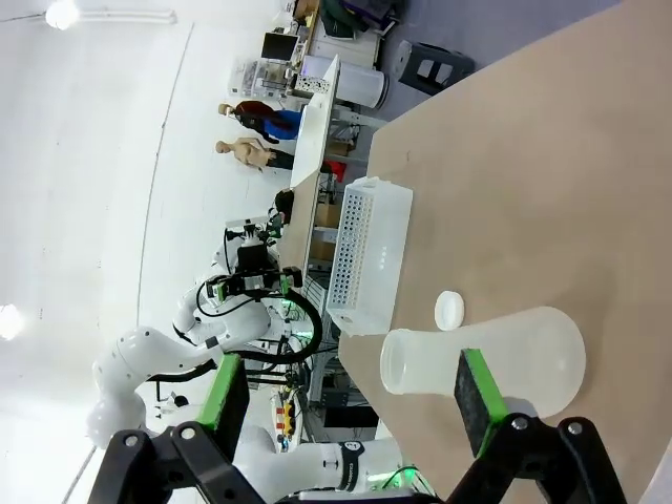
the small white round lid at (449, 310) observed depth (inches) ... 19
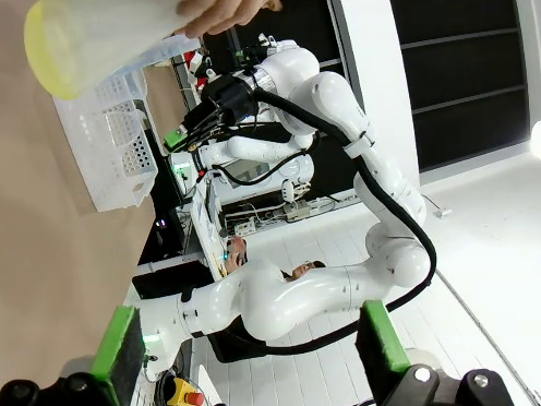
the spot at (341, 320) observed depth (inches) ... 133
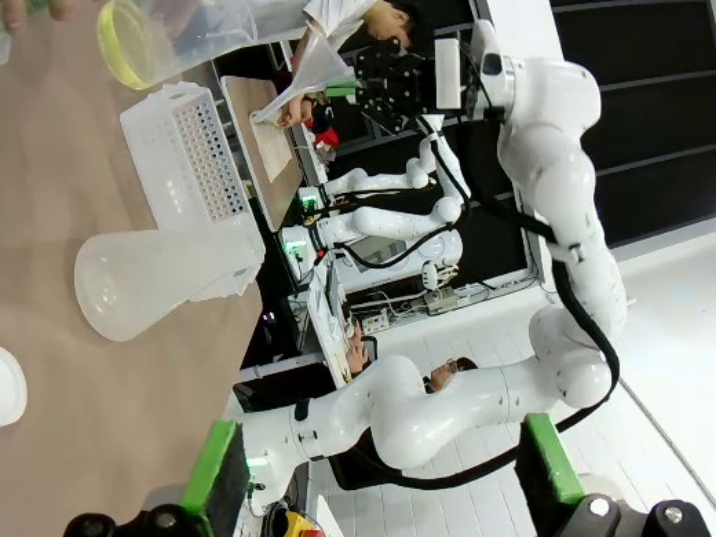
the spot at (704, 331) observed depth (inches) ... 137
